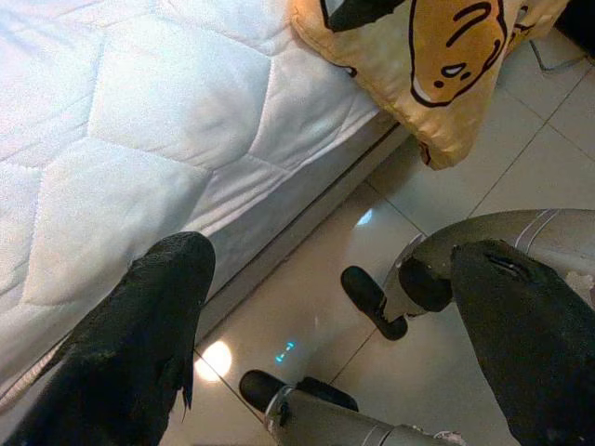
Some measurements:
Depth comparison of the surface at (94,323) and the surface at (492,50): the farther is the surface at (492,50).
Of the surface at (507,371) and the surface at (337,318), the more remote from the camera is the surface at (337,318).
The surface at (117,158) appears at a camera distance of 24.5 centimetres.
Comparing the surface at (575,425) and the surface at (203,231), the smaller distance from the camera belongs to the surface at (575,425).
